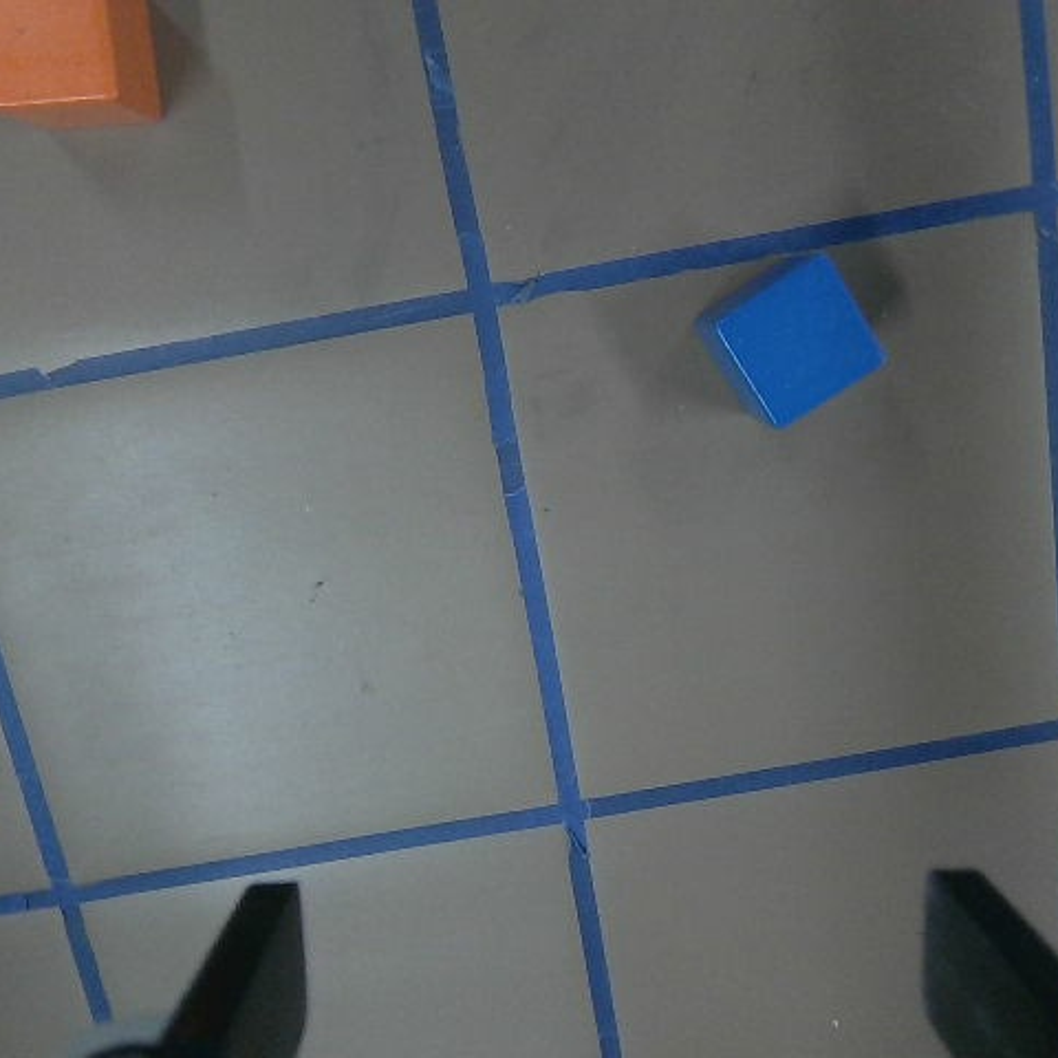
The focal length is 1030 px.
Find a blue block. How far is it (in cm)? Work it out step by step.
Location: (787, 340)
Edges: (730, 378), (854, 301)
Apparent span = √((854 - 730)² + (378 - 301)²) = 146 px
Physical span ≈ 5.3 cm
Depth = focal length × physical span / apparent span = 1030 × 5.3 / 146 = 37.4 cm
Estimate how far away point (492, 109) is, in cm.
41.5
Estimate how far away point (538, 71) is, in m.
0.41
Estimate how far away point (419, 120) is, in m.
0.41
